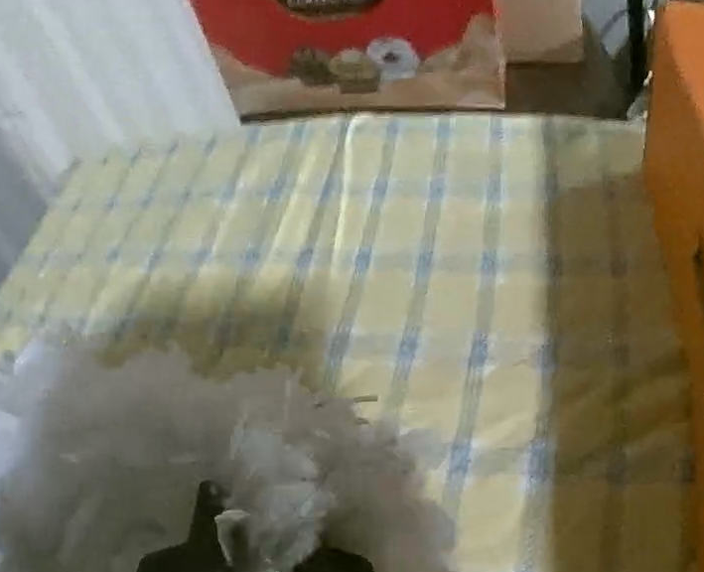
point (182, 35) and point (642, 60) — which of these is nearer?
point (182, 35)

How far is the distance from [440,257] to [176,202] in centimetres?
15.7

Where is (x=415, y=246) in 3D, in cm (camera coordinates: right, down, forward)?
(2.9, -1.8, 27.6)

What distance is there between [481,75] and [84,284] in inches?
17.73

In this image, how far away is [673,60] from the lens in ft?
0.626

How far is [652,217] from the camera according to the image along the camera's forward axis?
258mm

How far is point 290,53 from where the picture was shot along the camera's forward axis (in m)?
0.617

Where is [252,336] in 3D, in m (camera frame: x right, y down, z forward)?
(-0.043, 0.022, 0.260)

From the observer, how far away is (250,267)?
0.944 feet

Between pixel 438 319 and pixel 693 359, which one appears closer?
pixel 693 359

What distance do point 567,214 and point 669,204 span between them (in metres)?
0.054

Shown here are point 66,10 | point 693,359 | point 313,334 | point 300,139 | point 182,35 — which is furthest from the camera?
point 182,35

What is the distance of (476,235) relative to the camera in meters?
0.272

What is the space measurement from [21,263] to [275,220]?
0.557ft

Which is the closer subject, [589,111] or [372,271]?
[372,271]

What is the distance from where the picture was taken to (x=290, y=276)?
27.8 cm

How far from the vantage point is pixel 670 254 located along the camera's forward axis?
0.753 feet

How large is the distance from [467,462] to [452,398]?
26 mm

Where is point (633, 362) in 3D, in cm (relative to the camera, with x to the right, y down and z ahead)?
(10.9, 2.7, 21.5)

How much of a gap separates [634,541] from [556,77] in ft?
1.885

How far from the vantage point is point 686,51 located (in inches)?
8.76

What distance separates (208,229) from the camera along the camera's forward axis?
31.3cm

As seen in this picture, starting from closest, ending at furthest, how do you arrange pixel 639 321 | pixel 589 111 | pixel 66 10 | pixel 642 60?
pixel 639 321
pixel 66 10
pixel 589 111
pixel 642 60
